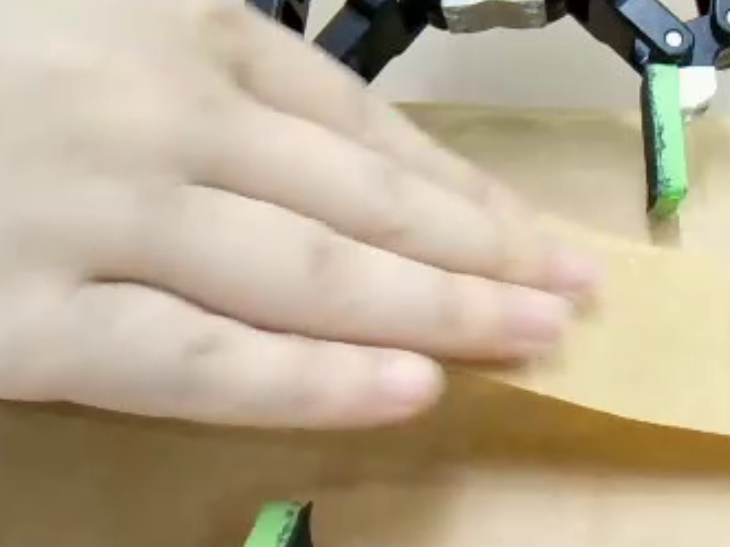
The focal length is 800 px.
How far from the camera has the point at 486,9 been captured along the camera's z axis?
8.82 inches

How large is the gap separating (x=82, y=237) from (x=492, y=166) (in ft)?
0.523

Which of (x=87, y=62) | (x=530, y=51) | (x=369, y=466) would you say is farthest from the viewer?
(x=530, y=51)

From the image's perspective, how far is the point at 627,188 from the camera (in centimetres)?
23.2

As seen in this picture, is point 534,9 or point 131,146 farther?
point 534,9

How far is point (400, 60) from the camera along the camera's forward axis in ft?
1.710

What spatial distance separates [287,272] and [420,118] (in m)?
0.153

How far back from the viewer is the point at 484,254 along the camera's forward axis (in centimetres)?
15.3

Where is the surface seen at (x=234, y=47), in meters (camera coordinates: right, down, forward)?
(-0.022, -0.037, 0.126)

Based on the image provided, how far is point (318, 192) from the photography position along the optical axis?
5.18 inches

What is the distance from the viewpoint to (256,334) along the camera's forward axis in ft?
0.411

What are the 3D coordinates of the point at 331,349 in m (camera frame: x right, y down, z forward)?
(-0.006, 0.012, 0.132)

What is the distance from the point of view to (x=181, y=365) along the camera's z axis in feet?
0.381

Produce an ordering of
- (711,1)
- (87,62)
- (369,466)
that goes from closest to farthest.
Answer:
(87,62) → (369,466) → (711,1)

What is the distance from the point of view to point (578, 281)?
173mm

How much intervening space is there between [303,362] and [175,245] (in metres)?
0.028

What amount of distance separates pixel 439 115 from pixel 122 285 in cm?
17.1

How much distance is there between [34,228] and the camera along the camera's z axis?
105 millimetres

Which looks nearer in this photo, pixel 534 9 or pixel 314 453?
pixel 314 453

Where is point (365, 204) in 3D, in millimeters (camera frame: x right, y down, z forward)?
(0, -12, 136)

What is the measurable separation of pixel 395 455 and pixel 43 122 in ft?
0.348

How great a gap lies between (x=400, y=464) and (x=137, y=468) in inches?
2.50

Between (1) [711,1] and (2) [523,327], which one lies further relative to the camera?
(1) [711,1]
